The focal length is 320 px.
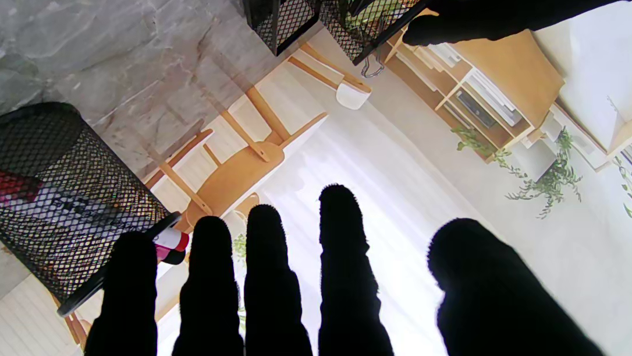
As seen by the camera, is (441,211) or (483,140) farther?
(483,140)

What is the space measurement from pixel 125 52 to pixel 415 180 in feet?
1.361

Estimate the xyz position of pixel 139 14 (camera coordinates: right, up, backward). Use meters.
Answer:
(-0.098, 0.091, -0.171)

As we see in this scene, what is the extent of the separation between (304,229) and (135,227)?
0.963 ft

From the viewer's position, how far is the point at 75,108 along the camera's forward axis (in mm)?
192

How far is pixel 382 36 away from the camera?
10.37 inches

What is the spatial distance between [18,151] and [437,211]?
48.1 cm

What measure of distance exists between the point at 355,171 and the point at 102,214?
363mm

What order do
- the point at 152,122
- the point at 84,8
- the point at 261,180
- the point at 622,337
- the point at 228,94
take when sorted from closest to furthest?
1. the point at 84,8
2. the point at 152,122
3. the point at 228,94
4. the point at 261,180
5. the point at 622,337

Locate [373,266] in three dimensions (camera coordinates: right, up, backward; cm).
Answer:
(8.2, -12.7, -46.0)

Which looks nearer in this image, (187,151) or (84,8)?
(84,8)

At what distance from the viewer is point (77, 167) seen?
0.576ft

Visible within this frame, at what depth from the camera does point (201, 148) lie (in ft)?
1.555

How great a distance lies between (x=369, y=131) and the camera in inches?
19.92

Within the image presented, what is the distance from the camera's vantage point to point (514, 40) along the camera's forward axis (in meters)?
0.592

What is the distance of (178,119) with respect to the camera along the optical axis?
362 millimetres

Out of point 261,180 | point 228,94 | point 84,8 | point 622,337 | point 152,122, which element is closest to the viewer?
point 84,8

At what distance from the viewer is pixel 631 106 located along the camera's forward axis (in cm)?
63.1

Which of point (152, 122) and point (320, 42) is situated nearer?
point (152, 122)

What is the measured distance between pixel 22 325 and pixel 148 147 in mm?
332

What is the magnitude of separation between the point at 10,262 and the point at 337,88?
0.488 m

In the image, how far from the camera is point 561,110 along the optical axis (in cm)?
59.4

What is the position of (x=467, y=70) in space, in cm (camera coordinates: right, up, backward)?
(24.5, 17.4, -55.1)
